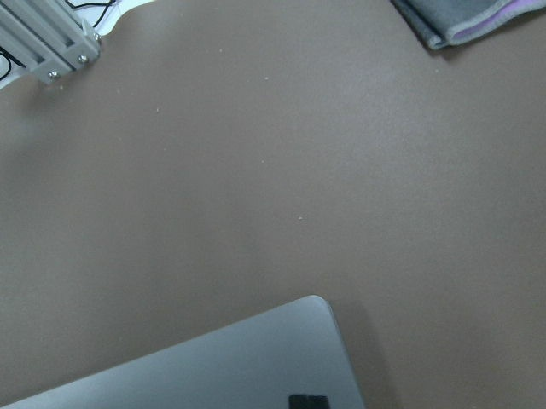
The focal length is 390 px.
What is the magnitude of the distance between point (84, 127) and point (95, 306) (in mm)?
166

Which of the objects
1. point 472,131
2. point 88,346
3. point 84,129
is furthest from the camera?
point 84,129

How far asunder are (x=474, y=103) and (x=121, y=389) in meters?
0.297

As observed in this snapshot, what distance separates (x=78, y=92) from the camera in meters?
0.378

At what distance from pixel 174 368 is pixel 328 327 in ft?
0.331

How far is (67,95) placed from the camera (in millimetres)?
380

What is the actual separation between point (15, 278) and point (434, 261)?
320mm

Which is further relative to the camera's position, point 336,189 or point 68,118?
point 68,118

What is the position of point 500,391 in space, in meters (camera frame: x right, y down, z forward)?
(0.118, 0.098, 0.204)

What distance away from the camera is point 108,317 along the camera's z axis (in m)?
0.284

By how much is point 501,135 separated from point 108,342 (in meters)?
0.297

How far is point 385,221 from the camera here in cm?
25.2

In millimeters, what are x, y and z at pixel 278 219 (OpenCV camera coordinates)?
(3, 11, 273)

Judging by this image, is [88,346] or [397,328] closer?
[397,328]

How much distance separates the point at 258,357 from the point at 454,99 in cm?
21.2

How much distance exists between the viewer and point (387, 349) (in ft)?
0.740

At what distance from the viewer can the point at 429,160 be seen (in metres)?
0.258

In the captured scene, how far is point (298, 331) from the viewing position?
235 millimetres

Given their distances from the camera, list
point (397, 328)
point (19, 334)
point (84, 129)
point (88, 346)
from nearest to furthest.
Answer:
point (397, 328), point (88, 346), point (19, 334), point (84, 129)

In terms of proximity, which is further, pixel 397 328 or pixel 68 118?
pixel 68 118

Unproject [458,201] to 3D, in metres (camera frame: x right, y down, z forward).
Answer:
(0.114, -0.001, 0.243)

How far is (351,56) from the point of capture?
0.304m

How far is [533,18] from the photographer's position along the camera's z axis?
0.272m
